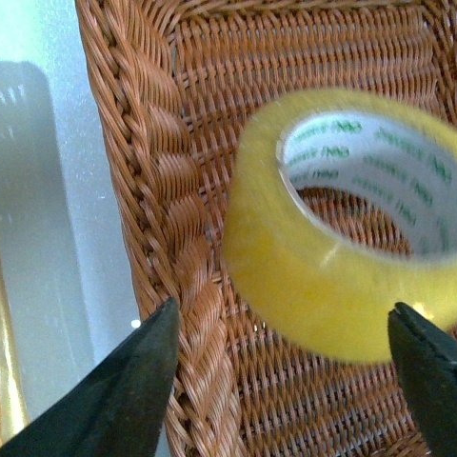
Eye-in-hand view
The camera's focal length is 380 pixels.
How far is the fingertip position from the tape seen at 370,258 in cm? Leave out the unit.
3.8
